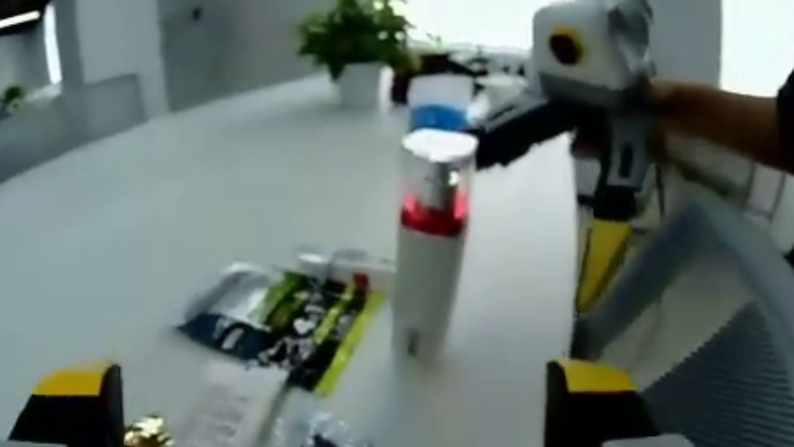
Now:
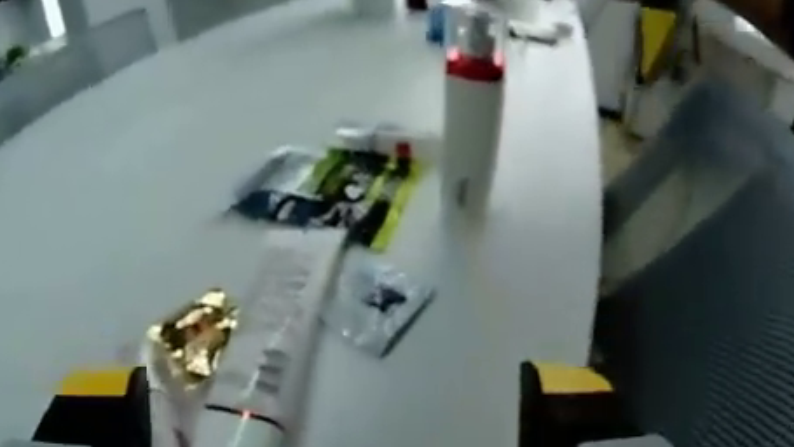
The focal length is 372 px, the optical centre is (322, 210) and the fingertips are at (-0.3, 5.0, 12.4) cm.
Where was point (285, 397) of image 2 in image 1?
out of view
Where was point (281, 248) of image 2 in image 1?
[220, 384]
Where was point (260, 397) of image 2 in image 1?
out of view
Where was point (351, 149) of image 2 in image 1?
[308, 274]
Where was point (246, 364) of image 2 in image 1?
out of view
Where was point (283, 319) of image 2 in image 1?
out of view
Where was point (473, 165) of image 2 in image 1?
[426, 317]
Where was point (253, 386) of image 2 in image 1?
out of view
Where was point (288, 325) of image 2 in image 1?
out of view
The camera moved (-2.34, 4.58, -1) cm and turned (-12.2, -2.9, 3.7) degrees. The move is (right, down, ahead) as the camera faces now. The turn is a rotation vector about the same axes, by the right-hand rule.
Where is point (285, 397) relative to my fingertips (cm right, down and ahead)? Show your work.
In image 1: out of view, so can't triangulate
Depth ≈ 16.9 cm
Right of the camera ≈ -1.9 cm
Down from the camera ≈ 9.4 cm
From the fingertips = (right, down, depth) - fingertips = (-1.9, 9.4, 16.9) - (-0.3, 5.0, 12.4) = (-1.6, 4.4, 4.5) cm
Would the fingertips close on that exact spot? no
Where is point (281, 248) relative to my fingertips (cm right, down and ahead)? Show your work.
In image 1: (220, 384)
Lens distortion: too large to triangulate
Depth ≈ 26.5 cm
Right of the camera = (x - centre x) * depth / focal length = (281 - 322) * 26.5 / 372 = -2.9 cm
Down from the camera = (y - centre y) * depth / focal length = (248 - 210) * 26.5 / 372 = 2.7 cm
From the fingertips = (right, down, depth) - fingertips = (-2.9, 2.7, 26.5) - (-0.3, 5.0, 12.4) = (-2.6, -2.3, 14.1) cm
Would the fingertips close on that exact spot? no
